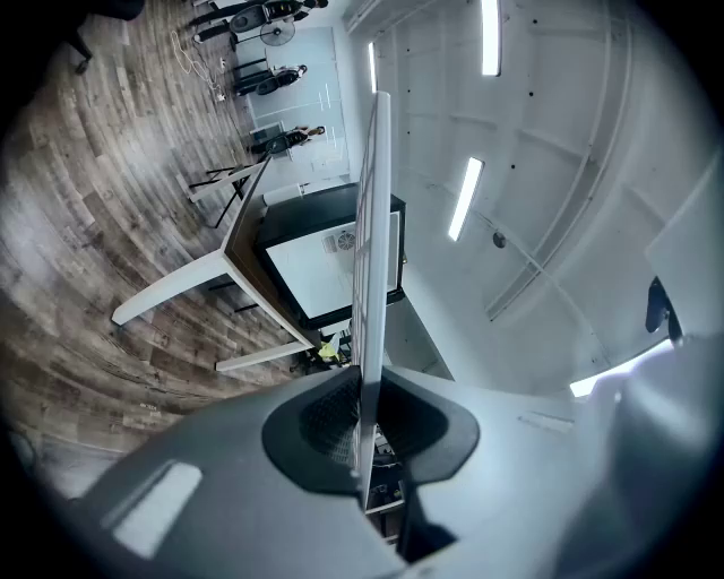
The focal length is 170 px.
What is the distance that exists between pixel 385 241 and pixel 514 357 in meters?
3.34

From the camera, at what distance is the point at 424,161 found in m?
2.75

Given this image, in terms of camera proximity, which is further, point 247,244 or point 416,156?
point 416,156

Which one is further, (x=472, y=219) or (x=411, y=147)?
(x=411, y=147)

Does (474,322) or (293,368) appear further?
(474,322)

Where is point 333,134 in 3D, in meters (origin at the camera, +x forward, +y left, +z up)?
(3.195, 0.721, 3.534)

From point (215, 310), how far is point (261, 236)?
106.8 cm

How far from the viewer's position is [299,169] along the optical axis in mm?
3473

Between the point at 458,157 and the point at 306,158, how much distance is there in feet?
10.71

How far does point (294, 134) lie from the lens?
279.1 centimetres

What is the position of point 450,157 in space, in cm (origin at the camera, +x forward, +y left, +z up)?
(223.3, -142.2, 207.9)

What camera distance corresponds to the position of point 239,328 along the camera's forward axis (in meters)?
1.28

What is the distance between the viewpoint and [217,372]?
2.725 ft

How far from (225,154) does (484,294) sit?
4406mm

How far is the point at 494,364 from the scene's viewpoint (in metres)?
2.29

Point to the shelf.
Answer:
(371, 226)

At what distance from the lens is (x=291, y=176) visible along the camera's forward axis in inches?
139.00

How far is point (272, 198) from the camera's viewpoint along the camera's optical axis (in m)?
0.63
